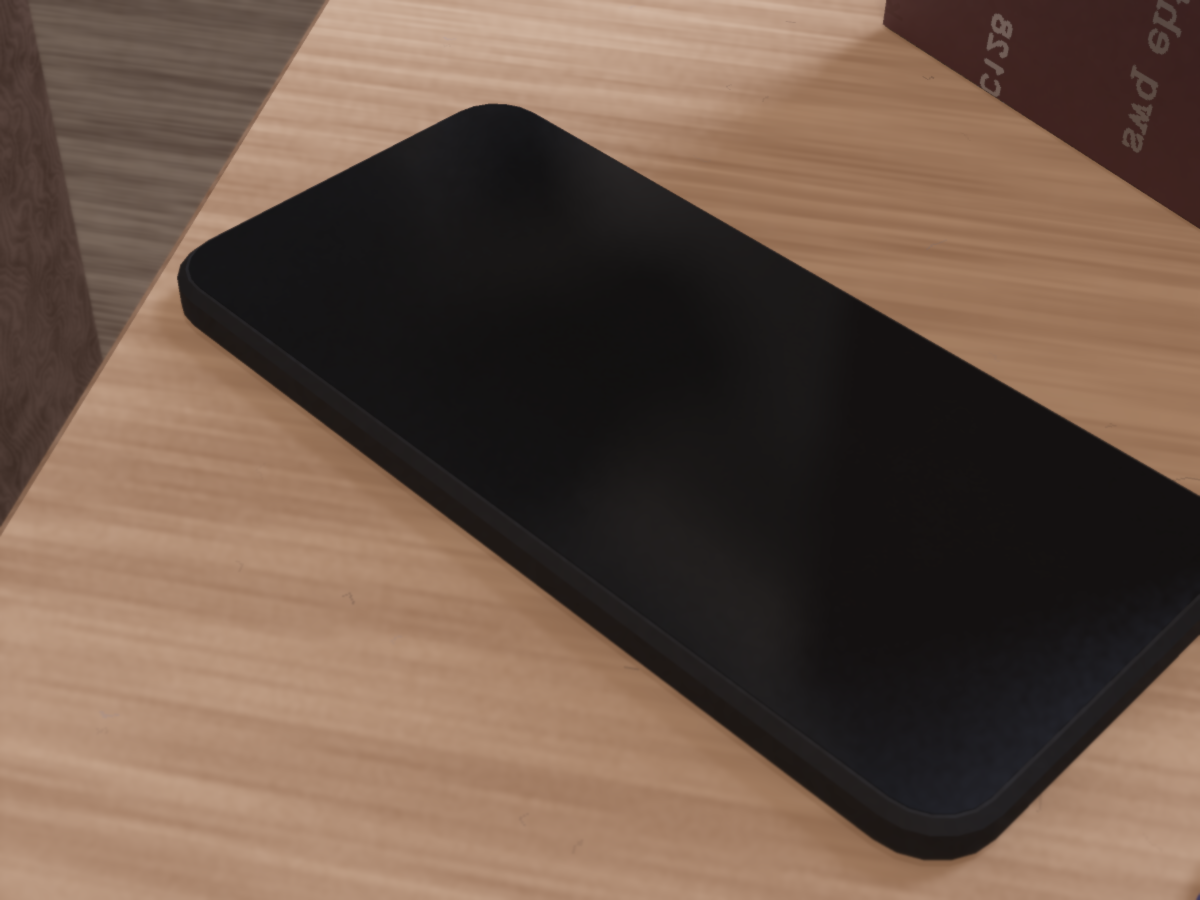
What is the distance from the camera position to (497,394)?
0.27 meters

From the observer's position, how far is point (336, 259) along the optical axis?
0.29m

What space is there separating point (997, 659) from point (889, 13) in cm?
16.9

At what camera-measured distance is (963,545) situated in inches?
9.89

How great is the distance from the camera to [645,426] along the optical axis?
0.877 ft

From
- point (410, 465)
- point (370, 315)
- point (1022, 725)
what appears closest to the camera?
point (1022, 725)

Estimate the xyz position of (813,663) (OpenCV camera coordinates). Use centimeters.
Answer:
(2.7, 2.7, 23.5)

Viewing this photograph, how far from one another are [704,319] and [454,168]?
5.6cm

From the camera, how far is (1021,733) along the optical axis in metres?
0.23

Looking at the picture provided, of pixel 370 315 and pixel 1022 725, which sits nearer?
pixel 1022 725

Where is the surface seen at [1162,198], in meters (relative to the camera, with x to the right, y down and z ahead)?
(0.098, -0.044, 0.323)

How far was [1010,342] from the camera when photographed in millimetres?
296

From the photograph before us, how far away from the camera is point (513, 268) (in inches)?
11.56

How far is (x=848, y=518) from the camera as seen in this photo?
255 mm

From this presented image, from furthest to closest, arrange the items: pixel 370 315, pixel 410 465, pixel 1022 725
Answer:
pixel 370 315 > pixel 410 465 > pixel 1022 725

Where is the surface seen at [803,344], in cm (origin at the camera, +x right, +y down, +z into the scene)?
(3.1, -1.6, 28.2)

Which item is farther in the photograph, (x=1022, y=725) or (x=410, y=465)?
(x=410, y=465)

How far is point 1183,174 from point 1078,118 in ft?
0.08

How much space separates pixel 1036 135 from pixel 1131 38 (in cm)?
3.0

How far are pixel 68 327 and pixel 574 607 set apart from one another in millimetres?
792

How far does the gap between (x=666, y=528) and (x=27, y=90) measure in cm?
72.8

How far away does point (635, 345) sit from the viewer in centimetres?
28.0

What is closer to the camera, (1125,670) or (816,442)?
(1125,670)
